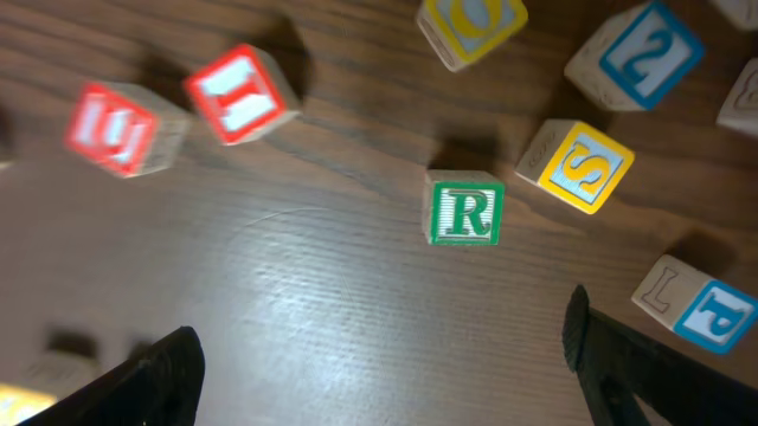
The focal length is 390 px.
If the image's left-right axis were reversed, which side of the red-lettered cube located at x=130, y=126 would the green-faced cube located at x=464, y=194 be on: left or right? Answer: Left
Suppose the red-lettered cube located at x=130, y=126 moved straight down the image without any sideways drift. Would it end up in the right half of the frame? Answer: No
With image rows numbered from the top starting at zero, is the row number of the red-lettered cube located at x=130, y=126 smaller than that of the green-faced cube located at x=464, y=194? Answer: Yes
